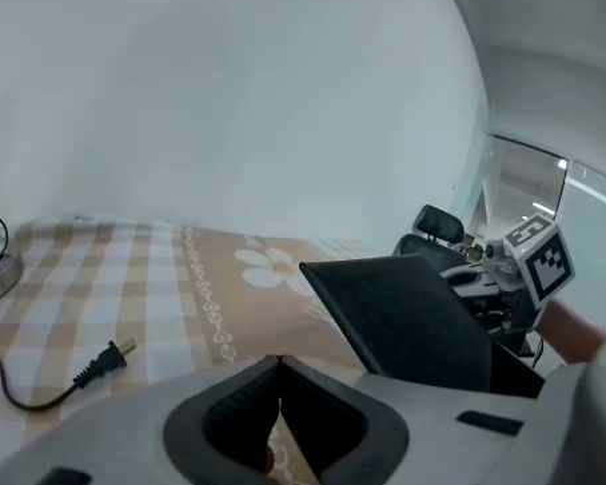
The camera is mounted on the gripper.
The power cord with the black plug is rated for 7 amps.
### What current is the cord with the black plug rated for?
The cord is rated for 7 amps.

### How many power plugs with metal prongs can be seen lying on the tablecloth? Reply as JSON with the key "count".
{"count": 1}

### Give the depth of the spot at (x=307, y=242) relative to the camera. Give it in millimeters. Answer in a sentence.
The depth of the spot at (x=307, y=242) is 597 mm.

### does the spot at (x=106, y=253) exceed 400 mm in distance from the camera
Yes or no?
no

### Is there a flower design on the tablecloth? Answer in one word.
Yes

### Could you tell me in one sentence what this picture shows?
A gripper with dark jaws reaches over a table with a beige and white checked floral cloth, where a black power plug and a dark box-like object sit, with an office chair and a hand-held device with a square black-and-white marker off to the right.

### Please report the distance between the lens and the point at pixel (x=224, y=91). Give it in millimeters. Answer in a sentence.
From where the picture was taken, the point at pixel (x=224, y=91) is about 341 mm away.

